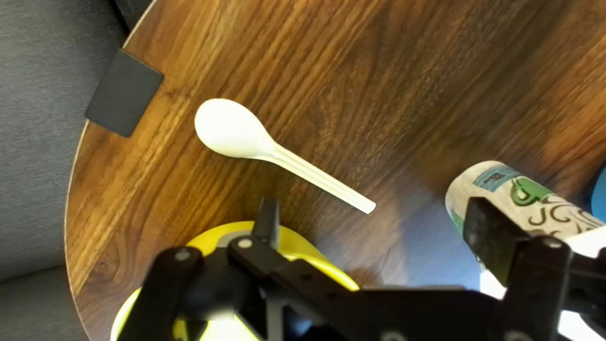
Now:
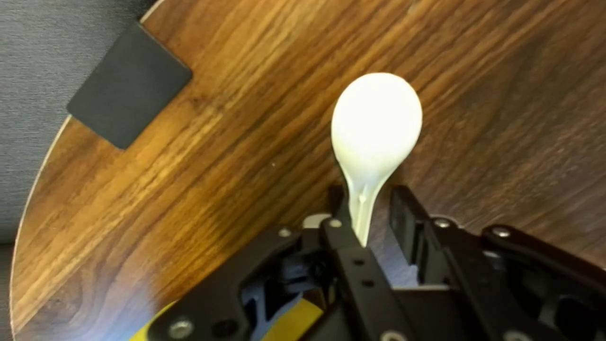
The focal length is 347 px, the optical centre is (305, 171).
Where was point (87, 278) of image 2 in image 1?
[120, 240]
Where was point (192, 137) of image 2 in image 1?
[173, 119]
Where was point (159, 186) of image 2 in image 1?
[158, 159]
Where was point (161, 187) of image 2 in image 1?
[159, 160]
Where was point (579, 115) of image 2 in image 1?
[431, 53]
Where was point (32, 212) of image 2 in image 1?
[73, 196]
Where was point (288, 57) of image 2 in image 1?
[224, 52]
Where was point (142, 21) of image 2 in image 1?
[123, 47]
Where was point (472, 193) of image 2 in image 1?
[377, 122]
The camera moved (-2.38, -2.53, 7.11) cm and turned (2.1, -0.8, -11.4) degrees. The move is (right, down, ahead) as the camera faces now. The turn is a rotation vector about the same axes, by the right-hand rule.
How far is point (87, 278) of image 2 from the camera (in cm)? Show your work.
Match in image 1: (120, 240)
Lens distortion: small
Corrected for the turn = (120, 240) rotated by (-2.1, 0.8, 11.4) degrees = (114, 215)
Disparity in y = 215 - 278 = -63 px
Pixels from centre = 215 - 171 = 44 px
Depth = (focal length * move down - pixels from centre * move ahead) / disparity = (347 * (-2.53) - 44 * 7.11) / (-63) = (-877.91 - 312.84) / (-63) = -1190.75 / (-63) = 18.9 cm
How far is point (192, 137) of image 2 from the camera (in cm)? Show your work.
Match in image 1: (173, 119)
Lens distortion: small
Corrected for the turn = (173, 119) rotated by (-2.1, 0.8, 11.4) degrees = (191, 108)
Disparity in y = 108 - 137 = -29 px
Pixels from centre = 108 - 171 = -63 px
Depth = (focal length * move down - pixels from centre * move ahead) / disparity = (347 * (-2.53) - (-63) * 7.11) / (-29) = (-877.91 - (-447.93)) / (-29) = -429.98 / (-29) = 14.8 cm
